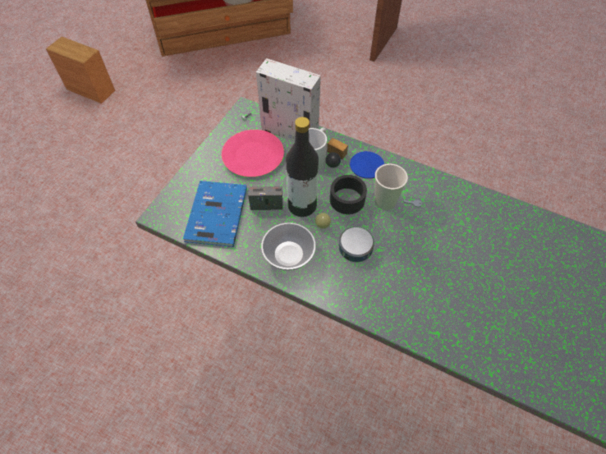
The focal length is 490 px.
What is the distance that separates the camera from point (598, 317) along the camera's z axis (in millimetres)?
1122

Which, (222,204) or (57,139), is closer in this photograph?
(222,204)

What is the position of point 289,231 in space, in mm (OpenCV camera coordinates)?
(-34, 12, 1222)

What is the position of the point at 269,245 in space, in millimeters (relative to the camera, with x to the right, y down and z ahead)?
(-81, 46, 1205)

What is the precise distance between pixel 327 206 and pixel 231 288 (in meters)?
0.946

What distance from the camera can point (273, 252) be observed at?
1206 millimetres

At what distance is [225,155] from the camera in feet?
4.500

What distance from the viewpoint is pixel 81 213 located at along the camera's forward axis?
232.0 centimetres

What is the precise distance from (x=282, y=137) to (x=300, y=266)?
45.2 cm

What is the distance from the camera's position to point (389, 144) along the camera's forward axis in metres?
2.558

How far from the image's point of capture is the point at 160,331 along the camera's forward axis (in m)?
2.001

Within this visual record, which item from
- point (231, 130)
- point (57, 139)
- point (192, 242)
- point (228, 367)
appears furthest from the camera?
point (57, 139)

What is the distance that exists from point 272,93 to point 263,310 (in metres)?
1.030

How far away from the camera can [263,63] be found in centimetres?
128.2

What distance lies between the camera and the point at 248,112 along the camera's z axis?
4.860 feet

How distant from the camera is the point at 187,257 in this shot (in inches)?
86.17

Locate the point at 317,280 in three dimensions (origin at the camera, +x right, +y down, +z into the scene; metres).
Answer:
(0.034, 0.127, 1.174)

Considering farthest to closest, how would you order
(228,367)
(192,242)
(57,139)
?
1. (57,139)
2. (228,367)
3. (192,242)

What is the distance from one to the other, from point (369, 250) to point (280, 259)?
0.714ft

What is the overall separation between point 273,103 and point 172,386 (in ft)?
3.838

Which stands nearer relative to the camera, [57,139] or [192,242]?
[192,242]

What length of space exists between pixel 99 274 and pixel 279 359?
0.875 metres
